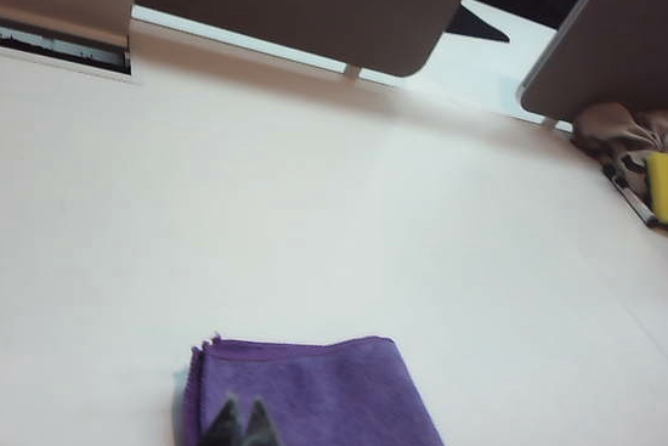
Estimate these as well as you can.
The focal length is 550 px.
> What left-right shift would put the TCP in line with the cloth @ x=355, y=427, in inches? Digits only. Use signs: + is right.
1.7
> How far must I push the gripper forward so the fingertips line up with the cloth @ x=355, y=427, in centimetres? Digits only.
16.2
